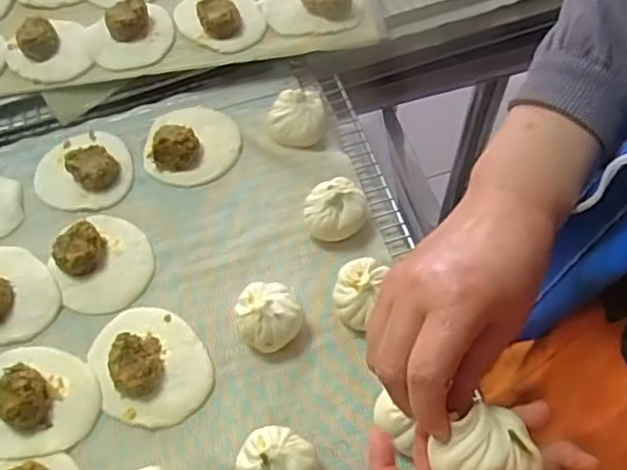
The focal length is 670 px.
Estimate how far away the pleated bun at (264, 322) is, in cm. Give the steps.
Edge pixels: (268, 282), (268, 354)
Physical span: about 5.9 cm
Span in pixels = 354 - 282 = 72 px
Distance from the camera = focal length * physical span / span in pixels = 670 * 5.9 / 72 = 54.9 cm
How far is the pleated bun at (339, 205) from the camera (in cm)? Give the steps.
Edge pixels: (302, 210), (369, 210)
Physical span: about 5.9 cm
Span in pixels = 369 - 302 = 67 px
Distance from the camera = focal length * physical span / span in pixels = 670 * 5.9 / 67 = 59.0 cm
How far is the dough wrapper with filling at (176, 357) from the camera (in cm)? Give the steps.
Edge pixels: (87, 363), (213, 363)
Physical span: about 10.1 cm
Span in pixels = 213 - 87 = 126 px
Distance from the camera = focal length * physical span / span in pixels = 670 * 10.1 / 126 = 53.7 cm
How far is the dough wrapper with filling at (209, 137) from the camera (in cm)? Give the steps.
Edge pixels: (144, 147), (241, 146)
Physical span: about 9.5 cm
Span in pixels = sqrt((241 - 144)^2 + (147 - 146)^2) = 97 px
Distance from the camera = focal length * physical span / span in pixels = 670 * 9.5 / 97 = 65.6 cm
